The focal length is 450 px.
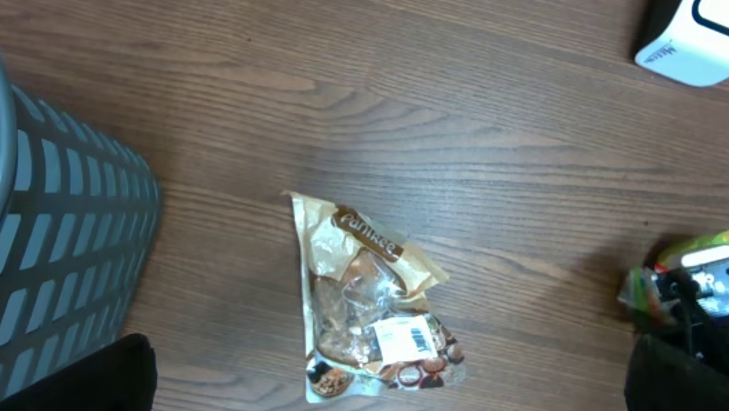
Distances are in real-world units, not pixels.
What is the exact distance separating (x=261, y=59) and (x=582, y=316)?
403mm

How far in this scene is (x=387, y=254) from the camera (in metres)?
0.402

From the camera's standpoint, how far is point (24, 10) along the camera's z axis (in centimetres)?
41.7

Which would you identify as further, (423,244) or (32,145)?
(423,244)

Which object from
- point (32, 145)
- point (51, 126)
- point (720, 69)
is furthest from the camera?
point (720, 69)

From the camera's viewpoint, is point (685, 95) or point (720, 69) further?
point (685, 95)

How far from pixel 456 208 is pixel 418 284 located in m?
0.087

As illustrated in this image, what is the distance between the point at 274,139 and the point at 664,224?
0.403 meters

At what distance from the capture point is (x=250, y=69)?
1.396 feet

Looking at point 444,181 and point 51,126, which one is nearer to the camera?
point 51,126

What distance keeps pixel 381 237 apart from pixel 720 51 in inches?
13.82

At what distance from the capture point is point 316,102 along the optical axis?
16.86 inches

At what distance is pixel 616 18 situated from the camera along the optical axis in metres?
0.443

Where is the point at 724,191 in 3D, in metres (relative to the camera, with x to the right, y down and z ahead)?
(0.378, -0.015, 0.448)

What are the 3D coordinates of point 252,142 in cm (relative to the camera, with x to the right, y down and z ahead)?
(-10.4, -5.9, 42.5)

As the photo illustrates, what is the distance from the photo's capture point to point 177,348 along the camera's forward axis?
422 millimetres

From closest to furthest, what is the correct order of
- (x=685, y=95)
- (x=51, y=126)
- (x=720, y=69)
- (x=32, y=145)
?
(x=32, y=145) → (x=51, y=126) → (x=720, y=69) → (x=685, y=95)

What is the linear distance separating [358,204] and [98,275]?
0.218 m

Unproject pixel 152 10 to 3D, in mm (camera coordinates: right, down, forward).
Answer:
(-197, -182, 422)

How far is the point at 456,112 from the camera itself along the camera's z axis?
435mm

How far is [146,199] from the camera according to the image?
362mm

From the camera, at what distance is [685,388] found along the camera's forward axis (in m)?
0.070

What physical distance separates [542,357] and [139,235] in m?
0.386
